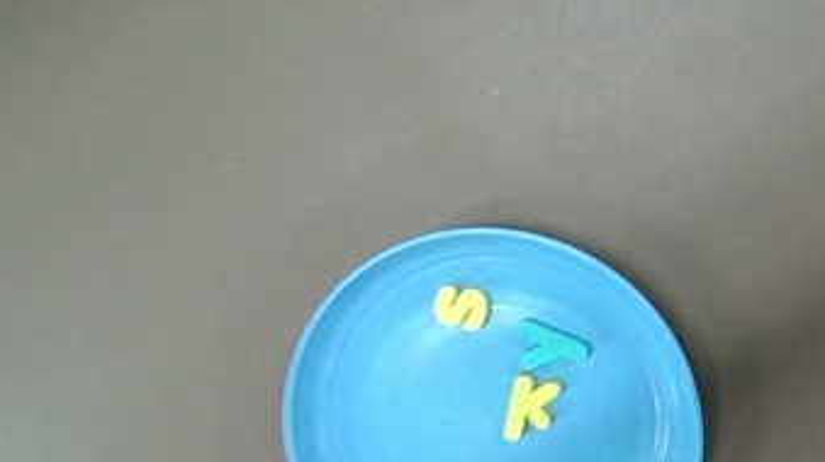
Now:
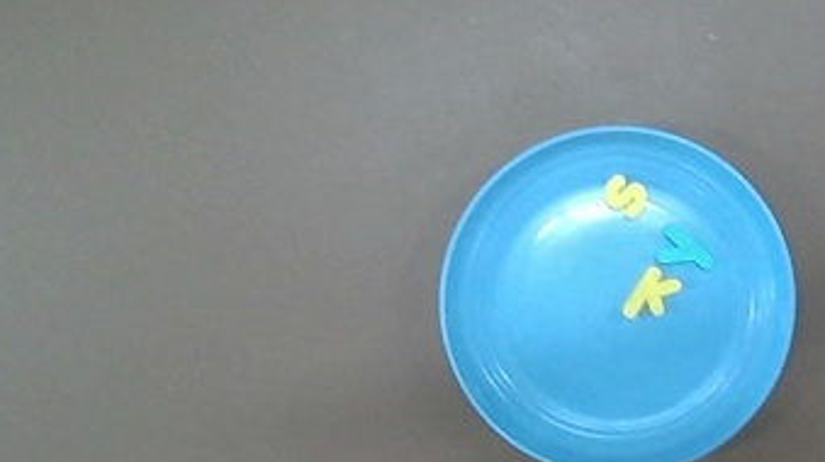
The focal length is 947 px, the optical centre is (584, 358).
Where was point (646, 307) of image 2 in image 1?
[528, 423]
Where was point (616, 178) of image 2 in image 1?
[444, 291]
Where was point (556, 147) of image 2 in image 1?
[359, 281]
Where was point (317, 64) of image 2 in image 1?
[92, 269]
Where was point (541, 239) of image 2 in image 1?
[387, 380]
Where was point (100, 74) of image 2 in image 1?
out of view
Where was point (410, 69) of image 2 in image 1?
[186, 242]
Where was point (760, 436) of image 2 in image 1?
out of view
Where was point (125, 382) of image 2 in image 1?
out of view
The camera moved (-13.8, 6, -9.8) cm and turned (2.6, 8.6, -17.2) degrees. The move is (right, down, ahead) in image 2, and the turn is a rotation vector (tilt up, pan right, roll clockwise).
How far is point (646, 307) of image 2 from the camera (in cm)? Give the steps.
Same point in image 1: (528, 423)
Lens distortion: small
Without the rotation = (528, 423) rotated by (-2.6, -8.6, 17.2) degrees = (361, 426)
Parallax in x = 361 - 646 = -285 px
Pixels from centre = 361 - 584 = -223 px
Depth = (focal length × move right - pixels from centre × move ahead) / parallax = (947 × (-13.8) - (-223) × (-9.8)) / (-285) = (-13068.6 - 2185.4) / (-285) = -15254 / (-285) = 53.5 cm
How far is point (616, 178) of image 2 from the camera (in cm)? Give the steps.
Same point in image 1: (444, 291)
Lens distortion: small
Without the rotation = (444, 291) rotated by (-2.6, -8.6, 17.2) degrees = (318, 271)
Parallax in x = 318 - 616 = -298 px
Pixels from centre = 318 - 584 = -266 px
Depth = (focal length × move right - pixels from centre × move ahead) / parallax = (947 × (-13.8) - (-266) × (-9.8)) / (-298) = (-13068.6 - 2606.8) / (-298) = -15675.4 / (-298) = 52.6 cm
